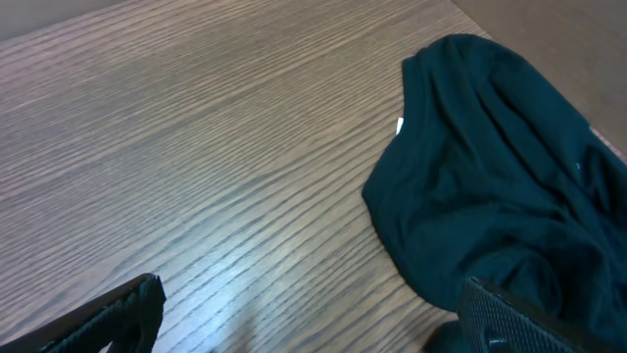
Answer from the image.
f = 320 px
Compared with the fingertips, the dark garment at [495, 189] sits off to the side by 0.159 m to the right.
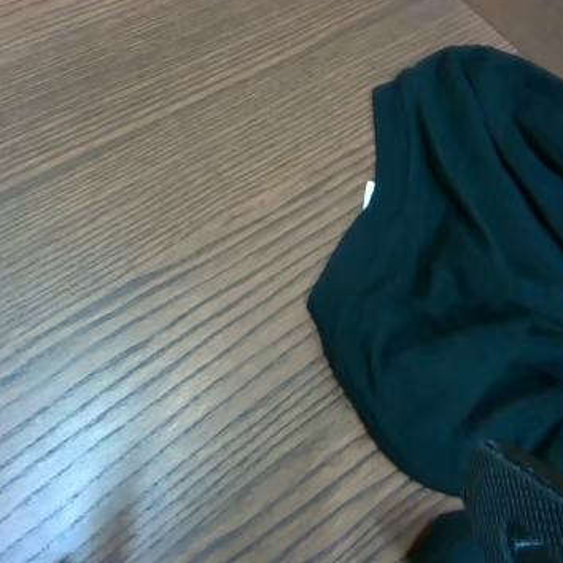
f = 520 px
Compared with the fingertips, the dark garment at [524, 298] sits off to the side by 0.159 m to the right.
